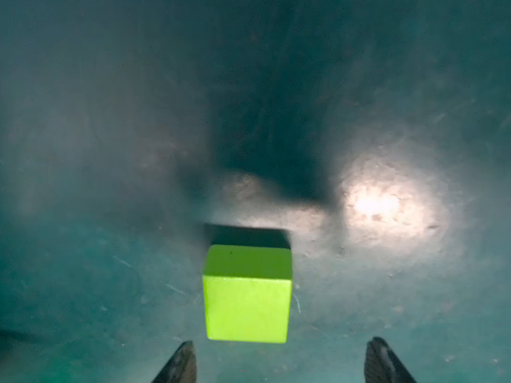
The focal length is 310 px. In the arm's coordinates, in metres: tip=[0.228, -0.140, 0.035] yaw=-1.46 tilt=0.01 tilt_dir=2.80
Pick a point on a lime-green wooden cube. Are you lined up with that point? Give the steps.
Lime-green wooden cube: at (247, 292)
Where the gripper would land: (278, 314)
Gap right in the image ≈ -0.011 m
Gap up in the image ≈ 0.009 m
Image right, in the arm's axes = (cos(yaw), sin(yaw)) = (cos(-1.46), sin(-1.46)) = (0.111, -0.994)
Image up, in the arm's axes = (-sin(yaw), cos(yaw)) = (0.994, 0.111)
Move = gap right · image right + gap up · image up = -0.011 · (0.111, -0.994) + 0.009 · (0.994, 0.111) = (0.008, 0.012) m
Goal = tip + move = (0.228, -0.140) + (0.008, 0.012) = (0.236, -0.128) m
Length of the move = √(0.008² + 0.012²) = 0.014 m
Lined up (within 0.02 m)? 0.014 < 0.02, so yes
